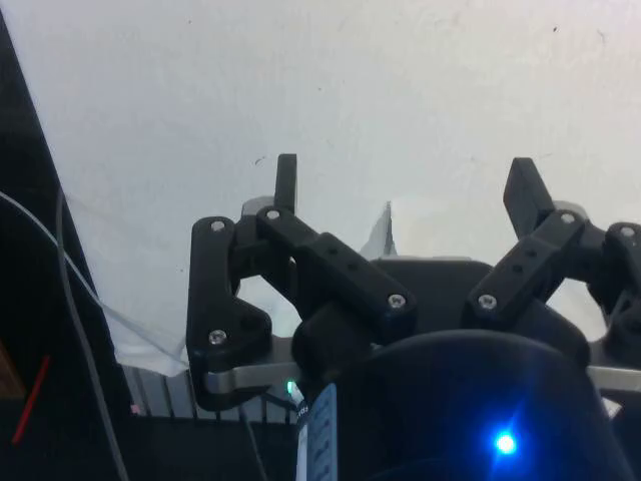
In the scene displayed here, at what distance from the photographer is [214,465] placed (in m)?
1.060

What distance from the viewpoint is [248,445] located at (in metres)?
1.073

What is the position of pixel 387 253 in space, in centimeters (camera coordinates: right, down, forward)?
(8.0, 0.2, 75.2)

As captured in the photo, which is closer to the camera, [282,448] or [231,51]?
[231,51]

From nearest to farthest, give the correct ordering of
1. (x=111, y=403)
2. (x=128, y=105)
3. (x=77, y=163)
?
(x=128, y=105) < (x=77, y=163) < (x=111, y=403)

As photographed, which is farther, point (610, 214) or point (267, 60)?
point (610, 214)

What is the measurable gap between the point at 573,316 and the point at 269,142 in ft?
1.570

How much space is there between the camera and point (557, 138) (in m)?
0.625

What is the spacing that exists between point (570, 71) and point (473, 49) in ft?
0.311

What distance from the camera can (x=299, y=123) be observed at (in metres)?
0.625

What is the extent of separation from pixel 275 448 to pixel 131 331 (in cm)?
34.6

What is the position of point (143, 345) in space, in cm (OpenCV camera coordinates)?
(-27.1, 14.3, 92.9)

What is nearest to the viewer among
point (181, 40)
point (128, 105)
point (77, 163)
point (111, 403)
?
point (181, 40)

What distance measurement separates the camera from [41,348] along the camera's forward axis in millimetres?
1177

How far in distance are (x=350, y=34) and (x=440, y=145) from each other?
154mm

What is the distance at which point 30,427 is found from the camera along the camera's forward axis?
1.113 meters

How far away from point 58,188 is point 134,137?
135 mm

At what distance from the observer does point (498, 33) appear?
0.547 metres

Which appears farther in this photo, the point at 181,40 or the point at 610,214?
the point at 610,214

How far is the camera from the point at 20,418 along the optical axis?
1.119 metres

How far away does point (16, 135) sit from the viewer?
0.743 metres

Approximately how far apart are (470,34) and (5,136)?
559 mm

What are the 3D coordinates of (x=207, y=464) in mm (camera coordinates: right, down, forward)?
(-198, 369, 1060)
